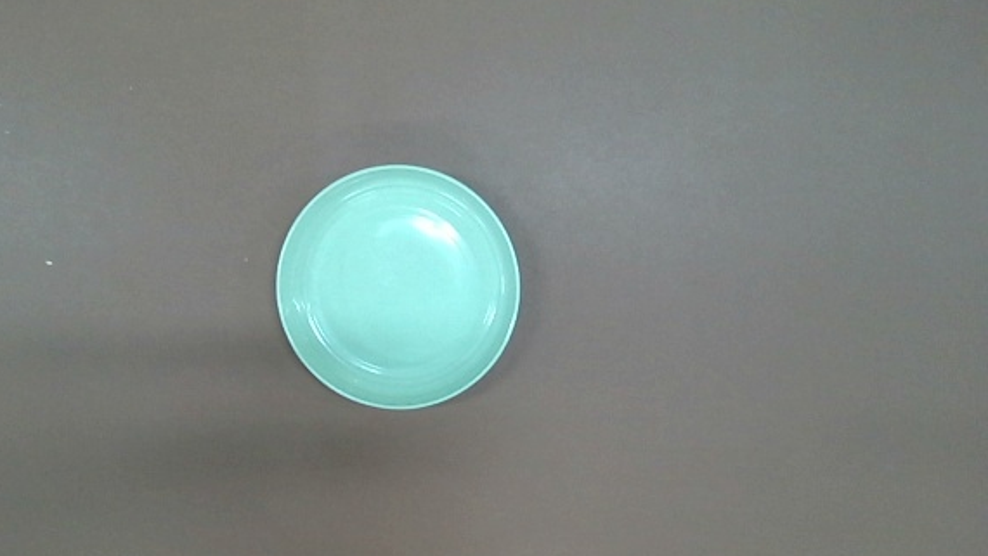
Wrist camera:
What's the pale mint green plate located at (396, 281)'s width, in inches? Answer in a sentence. The width of the pale mint green plate located at (396, 281) is 7.7 inches.
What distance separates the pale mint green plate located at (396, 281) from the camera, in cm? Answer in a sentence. The estimated depth of the pale mint green plate located at (396, 281) from the camera is 56.1 centimetres.
